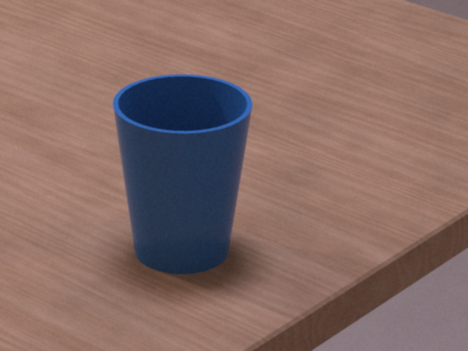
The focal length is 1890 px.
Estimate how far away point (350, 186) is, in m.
1.21
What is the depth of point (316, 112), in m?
1.31
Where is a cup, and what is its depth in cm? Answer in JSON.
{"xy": [182, 167], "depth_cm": 106.6}
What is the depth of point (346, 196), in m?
1.20
